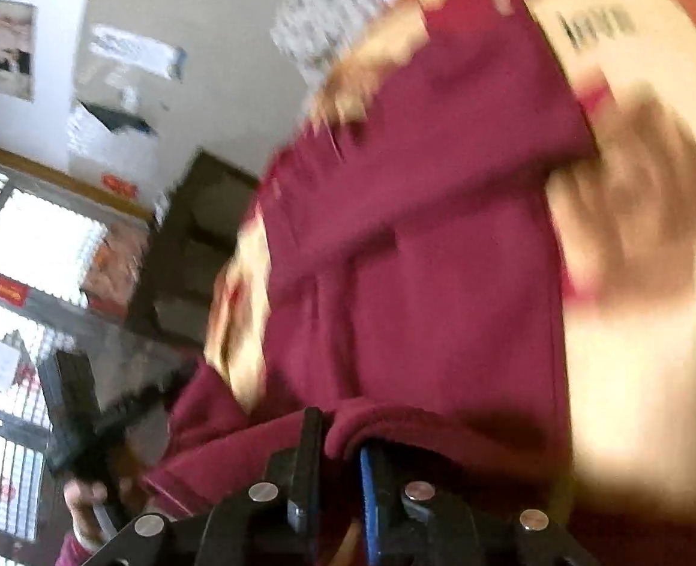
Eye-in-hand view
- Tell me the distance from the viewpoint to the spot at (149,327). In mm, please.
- approximately 2086 mm
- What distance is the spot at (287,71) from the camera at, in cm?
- approximately 139.7 cm
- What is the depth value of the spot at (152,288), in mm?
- approximately 1591 mm
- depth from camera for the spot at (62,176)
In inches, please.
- approximately 80.5 in
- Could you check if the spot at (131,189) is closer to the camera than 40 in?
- no
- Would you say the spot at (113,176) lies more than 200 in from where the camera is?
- no
